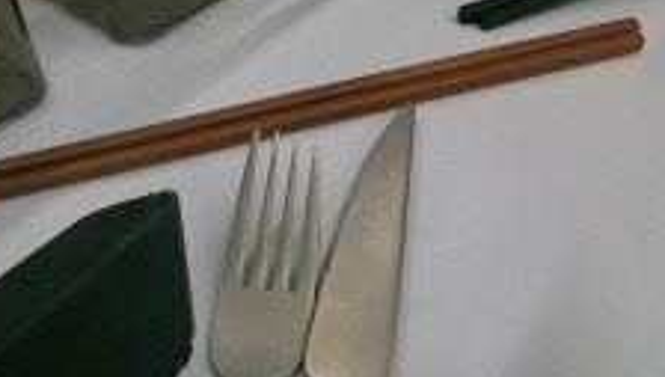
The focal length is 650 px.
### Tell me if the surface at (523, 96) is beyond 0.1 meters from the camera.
yes

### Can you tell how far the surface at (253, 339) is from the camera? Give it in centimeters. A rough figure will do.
16 centimeters

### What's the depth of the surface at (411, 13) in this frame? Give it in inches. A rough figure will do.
10 inches

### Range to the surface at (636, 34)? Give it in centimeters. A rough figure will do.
25 centimeters

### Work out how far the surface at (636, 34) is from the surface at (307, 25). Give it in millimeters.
133 millimeters

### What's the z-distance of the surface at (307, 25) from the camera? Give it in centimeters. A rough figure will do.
25 centimeters

